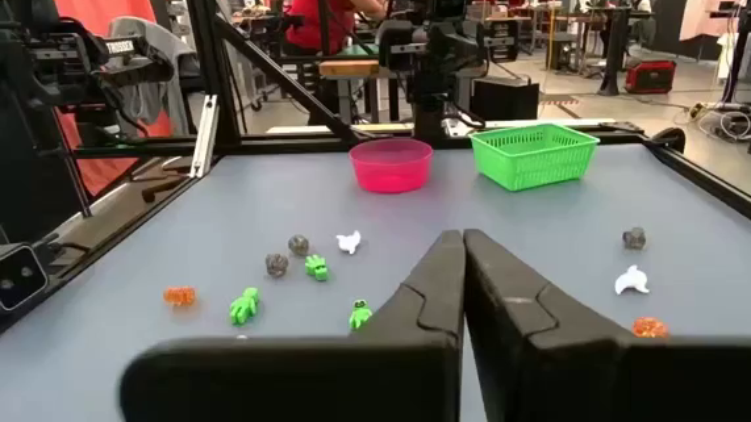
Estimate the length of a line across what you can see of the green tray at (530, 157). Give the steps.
Real span ≈ 16.3 cm
Edge pixels: (476, 164), (595, 148)
Span in the image = √((595 − 476)² + (164 − 148)²) = 120 px
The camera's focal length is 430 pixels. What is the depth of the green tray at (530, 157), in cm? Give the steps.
Distance from the camera = focal length × real span ÷ span in the image = 430 × 16.3 ÷ 120 = 58.4 cm
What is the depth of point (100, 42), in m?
0.723
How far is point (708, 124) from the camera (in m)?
3.508
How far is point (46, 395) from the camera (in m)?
0.275
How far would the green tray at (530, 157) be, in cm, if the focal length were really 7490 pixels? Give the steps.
Distance from the camera = focal length × real span ÷ span in the image = 7490 × 16.3 ÷ 120 = 1017.4 cm
